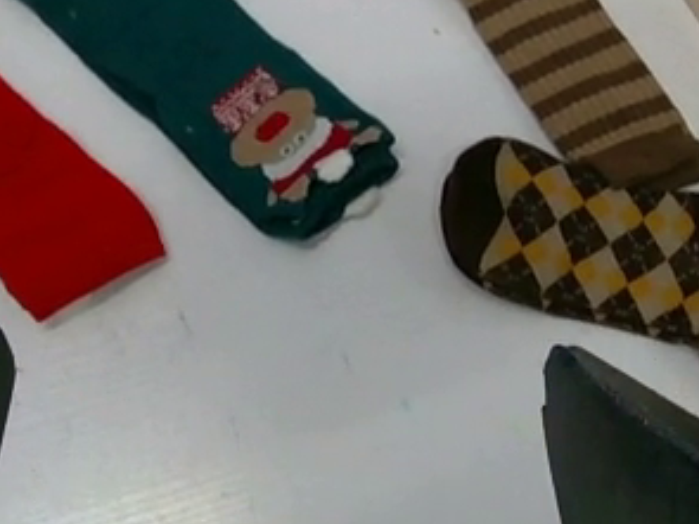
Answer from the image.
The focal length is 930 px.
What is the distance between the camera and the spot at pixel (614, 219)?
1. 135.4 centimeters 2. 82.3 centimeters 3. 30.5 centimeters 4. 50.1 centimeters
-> 4. 50.1 centimeters
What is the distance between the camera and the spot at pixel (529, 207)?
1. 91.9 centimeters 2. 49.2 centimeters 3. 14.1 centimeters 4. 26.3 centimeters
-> 2. 49.2 centimeters
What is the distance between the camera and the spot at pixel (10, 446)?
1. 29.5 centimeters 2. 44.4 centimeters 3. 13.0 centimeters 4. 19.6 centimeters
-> 2. 44.4 centimeters
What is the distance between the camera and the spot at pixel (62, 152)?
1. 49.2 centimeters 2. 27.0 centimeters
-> 1. 49.2 centimeters
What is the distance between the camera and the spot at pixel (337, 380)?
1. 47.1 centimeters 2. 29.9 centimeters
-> 1. 47.1 centimeters
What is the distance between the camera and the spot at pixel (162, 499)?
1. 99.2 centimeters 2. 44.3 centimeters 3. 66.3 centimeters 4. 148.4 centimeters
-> 2. 44.3 centimeters
